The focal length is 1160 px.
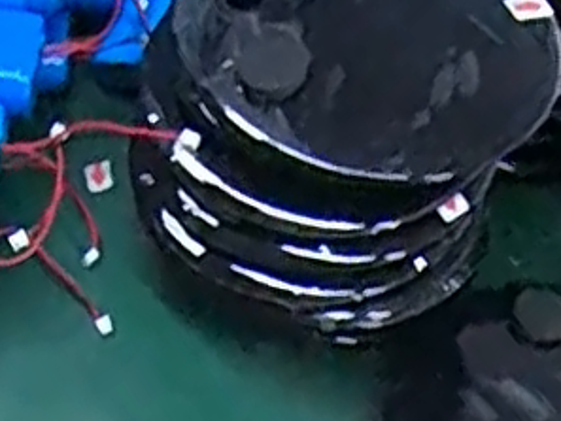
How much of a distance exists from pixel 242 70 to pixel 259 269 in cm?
5.7

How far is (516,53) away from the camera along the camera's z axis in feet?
1.113

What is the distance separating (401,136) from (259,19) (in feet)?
0.175

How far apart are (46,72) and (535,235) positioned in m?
0.169

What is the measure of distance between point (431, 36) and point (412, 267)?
66 mm

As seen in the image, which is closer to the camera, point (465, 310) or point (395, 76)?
point (395, 76)

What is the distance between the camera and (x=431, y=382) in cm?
35.9

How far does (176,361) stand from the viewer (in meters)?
0.363

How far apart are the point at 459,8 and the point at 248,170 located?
0.081 meters

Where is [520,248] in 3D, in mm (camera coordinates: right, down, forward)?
(75, 12, 382)

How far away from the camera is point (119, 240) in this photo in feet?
1.257

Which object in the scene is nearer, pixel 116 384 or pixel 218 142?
pixel 218 142

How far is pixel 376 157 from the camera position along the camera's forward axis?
1.040 ft

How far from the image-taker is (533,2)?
34.5cm

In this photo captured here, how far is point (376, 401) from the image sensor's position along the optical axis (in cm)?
35.9

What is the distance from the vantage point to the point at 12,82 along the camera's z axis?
34.5 centimetres

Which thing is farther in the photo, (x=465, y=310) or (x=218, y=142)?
(x=465, y=310)

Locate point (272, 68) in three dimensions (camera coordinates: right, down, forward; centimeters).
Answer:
(-0.2, -4.0, 32.6)

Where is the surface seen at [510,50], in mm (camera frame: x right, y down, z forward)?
(64, -45, 339)

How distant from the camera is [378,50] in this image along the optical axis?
33.0cm

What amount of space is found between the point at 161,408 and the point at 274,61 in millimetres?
113
